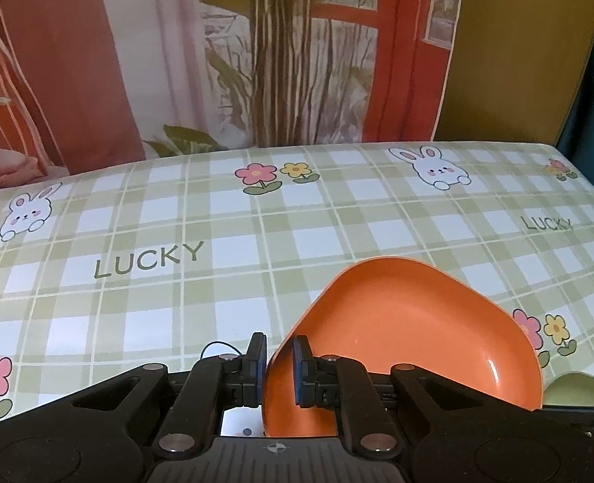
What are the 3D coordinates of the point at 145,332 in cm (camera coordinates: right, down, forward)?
(-10.4, 6.2, 21.4)

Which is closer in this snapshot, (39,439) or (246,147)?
(39,439)

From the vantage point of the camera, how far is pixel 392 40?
0.345 m

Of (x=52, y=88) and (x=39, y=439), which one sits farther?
(x=52, y=88)

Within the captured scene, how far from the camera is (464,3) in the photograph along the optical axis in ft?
1.031

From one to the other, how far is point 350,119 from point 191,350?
34.6cm

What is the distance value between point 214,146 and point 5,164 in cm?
29.9

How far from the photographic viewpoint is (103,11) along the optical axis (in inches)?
9.56

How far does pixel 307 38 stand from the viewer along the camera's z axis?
33.3 centimetres

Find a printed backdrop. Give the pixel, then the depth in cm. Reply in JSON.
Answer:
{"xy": [283, 42], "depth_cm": 33.3}

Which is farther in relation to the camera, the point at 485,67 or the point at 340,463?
the point at 485,67

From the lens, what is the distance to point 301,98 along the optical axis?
15.56 inches

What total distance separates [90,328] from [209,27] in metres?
0.306

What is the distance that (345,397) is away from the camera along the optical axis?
0.253 feet

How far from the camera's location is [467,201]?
1.094 feet

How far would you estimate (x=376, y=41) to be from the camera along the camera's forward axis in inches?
13.43

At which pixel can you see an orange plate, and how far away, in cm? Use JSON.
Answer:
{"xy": [412, 331], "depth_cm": 19.9}

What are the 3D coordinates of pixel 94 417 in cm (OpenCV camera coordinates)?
(-4.4, 3.8, 5.9)

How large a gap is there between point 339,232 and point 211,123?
0.738 ft

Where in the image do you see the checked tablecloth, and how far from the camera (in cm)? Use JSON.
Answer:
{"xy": [145, 298], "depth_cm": 23.3}
